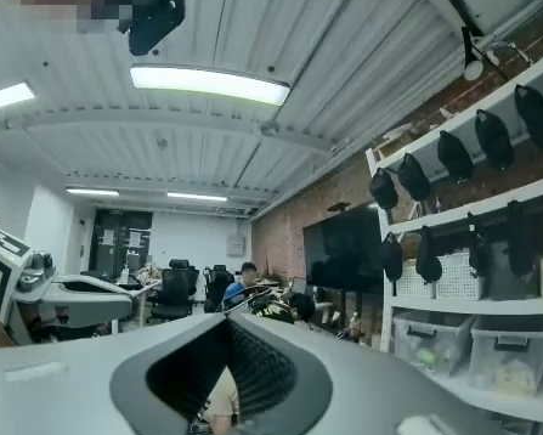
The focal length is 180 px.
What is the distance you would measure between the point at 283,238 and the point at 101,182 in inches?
155.24

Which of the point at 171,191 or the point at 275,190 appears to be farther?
the point at 275,190

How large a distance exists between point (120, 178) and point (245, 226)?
3.173 m

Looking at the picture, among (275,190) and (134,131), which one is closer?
(134,131)

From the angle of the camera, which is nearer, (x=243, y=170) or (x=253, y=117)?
(x=253, y=117)

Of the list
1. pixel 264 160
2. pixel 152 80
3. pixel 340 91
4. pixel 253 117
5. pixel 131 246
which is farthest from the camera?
pixel 131 246

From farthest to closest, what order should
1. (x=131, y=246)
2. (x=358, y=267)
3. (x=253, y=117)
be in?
(x=131, y=246), (x=253, y=117), (x=358, y=267)

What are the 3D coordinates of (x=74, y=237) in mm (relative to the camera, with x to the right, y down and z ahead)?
(-4756, 476, 2885)

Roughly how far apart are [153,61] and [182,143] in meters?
1.283

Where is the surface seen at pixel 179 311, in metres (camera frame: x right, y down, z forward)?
(-1.199, 1.291, 2.089)

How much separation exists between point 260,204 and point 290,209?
1185 mm

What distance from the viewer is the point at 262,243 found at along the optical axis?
4367mm

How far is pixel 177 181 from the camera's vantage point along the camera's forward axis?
3399 mm

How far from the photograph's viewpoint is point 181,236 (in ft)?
13.399

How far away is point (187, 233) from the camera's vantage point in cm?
415.7

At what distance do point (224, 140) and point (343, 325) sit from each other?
2558 mm

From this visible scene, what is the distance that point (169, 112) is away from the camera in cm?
162.5

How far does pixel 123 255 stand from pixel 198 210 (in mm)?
2283

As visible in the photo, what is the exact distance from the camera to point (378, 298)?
5.501ft

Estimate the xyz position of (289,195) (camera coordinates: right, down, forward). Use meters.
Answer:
(0.332, -0.403, 3.352)

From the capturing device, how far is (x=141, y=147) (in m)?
2.175

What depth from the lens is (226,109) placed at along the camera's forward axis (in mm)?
1790

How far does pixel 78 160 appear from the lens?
206.9 cm
